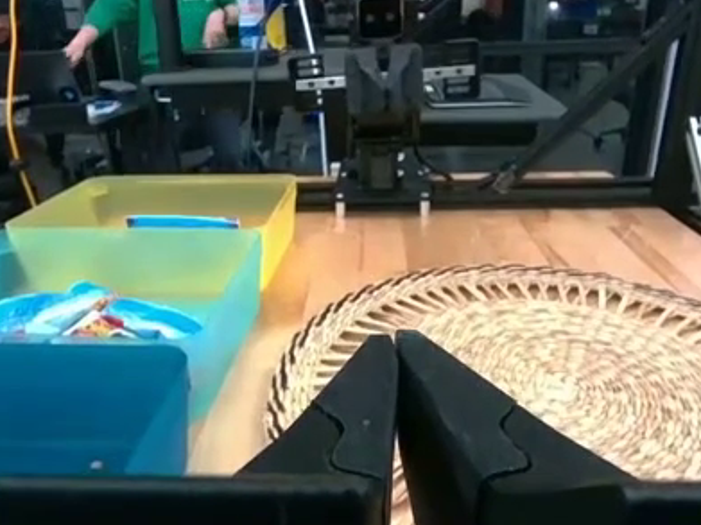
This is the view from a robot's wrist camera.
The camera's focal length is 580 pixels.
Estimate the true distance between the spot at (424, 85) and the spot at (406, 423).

The distance is about 530 millimetres.

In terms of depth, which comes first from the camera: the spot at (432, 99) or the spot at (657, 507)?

It's the spot at (657, 507).

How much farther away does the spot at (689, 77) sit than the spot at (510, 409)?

Roughly 616 millimetres farther from the camera.

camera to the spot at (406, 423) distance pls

Depth: 88 millimetres.

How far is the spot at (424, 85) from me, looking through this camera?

I'd estimate 575 millimetres.

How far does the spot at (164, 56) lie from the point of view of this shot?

Roughly 1129 millimetres.

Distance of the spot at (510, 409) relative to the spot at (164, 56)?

1203 millimetres

